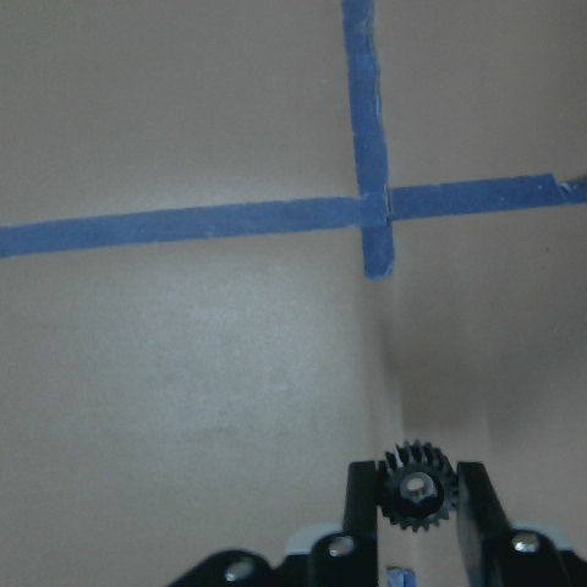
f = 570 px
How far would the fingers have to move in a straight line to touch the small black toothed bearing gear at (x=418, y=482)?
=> It's 0.013m.
